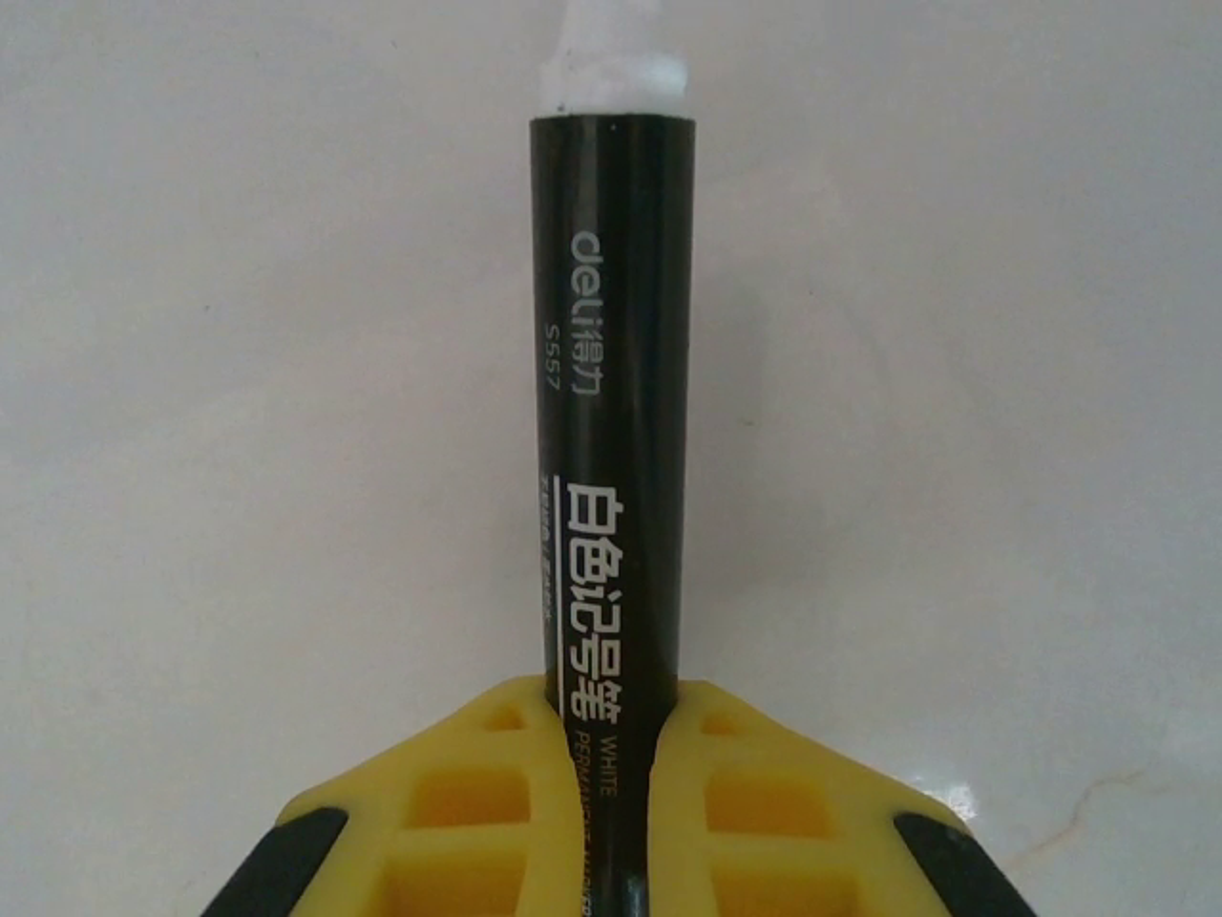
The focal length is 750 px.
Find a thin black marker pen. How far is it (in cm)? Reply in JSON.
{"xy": [613, 142], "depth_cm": 5.7}
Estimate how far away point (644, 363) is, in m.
0.06
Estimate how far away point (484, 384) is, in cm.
11.0
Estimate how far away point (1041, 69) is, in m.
0.10
